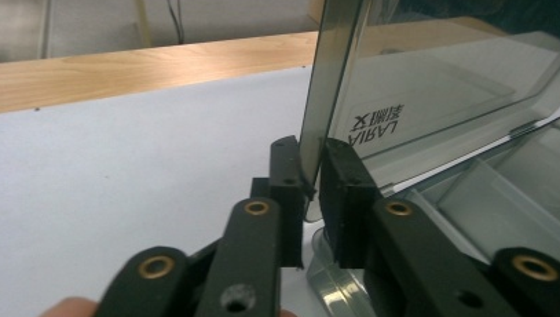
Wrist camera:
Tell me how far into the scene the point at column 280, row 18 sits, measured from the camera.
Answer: I'd estimate 202.3 cm.
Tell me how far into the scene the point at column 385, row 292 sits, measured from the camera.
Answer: I'd estimate 6.8 cm.
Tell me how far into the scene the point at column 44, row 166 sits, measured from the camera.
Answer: I'd estimate 16.0 cm.
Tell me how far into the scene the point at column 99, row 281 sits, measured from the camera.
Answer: I'd estimate 12.5 cm.
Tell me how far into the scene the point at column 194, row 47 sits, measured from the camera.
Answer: I'd estimate 31.0 cm.
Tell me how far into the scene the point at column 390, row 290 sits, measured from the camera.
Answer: I'd estimate 6.6 cm.
